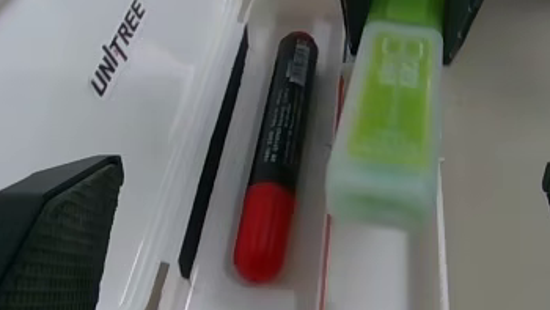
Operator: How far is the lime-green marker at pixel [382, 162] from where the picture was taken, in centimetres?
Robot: approximately 16.2 cm
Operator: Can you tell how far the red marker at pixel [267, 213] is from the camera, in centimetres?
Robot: approximately 21.4 cm
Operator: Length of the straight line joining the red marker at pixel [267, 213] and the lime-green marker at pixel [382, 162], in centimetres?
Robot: approximately 6.4 cm
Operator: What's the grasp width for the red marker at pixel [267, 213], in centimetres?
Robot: approximately 1.7 cm
